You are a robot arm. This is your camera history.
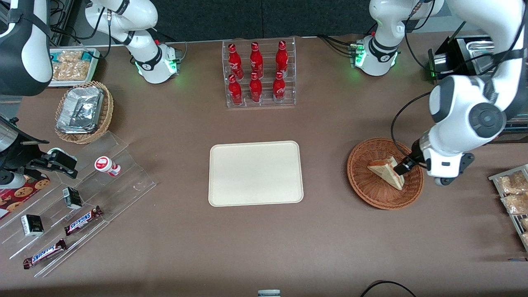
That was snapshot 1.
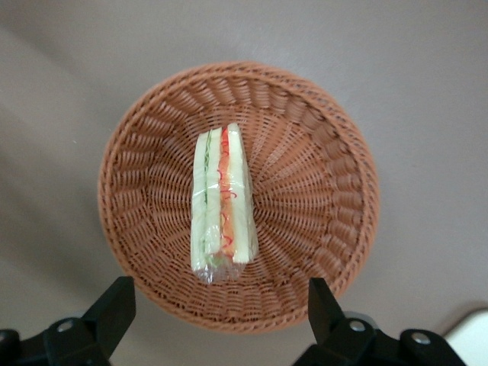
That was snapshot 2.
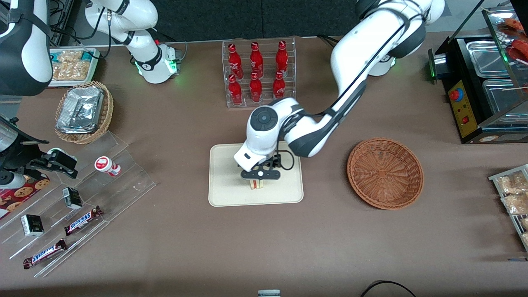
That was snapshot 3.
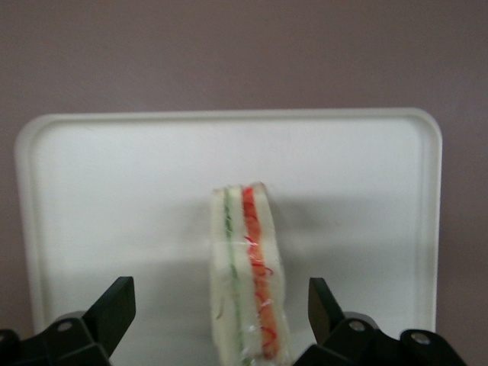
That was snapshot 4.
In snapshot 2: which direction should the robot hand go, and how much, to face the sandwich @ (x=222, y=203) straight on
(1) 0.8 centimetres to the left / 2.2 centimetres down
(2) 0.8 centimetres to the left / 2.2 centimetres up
2

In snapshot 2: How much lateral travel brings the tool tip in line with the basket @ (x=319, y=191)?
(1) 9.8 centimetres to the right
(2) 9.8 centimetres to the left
1

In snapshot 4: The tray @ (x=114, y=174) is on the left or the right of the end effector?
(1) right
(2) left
2

